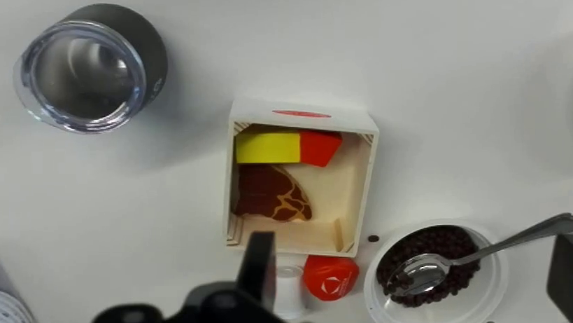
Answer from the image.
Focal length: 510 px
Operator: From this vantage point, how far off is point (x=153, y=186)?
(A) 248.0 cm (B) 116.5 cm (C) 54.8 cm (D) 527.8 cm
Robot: C
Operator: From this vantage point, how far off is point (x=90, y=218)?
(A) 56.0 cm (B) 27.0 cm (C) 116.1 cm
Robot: A
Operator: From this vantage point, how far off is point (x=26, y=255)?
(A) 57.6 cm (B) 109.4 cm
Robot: A
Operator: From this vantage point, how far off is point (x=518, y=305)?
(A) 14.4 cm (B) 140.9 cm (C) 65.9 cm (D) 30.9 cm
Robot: C
